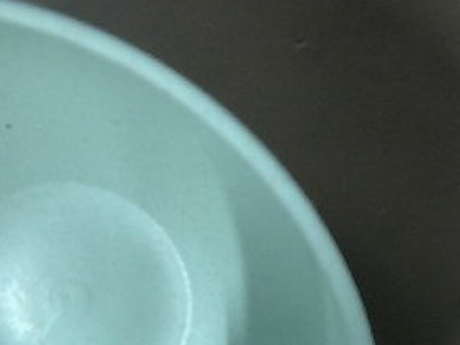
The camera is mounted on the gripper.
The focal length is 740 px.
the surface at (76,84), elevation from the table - 2.2 cm
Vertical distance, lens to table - 15.4 cm
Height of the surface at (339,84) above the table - 0.0 cm
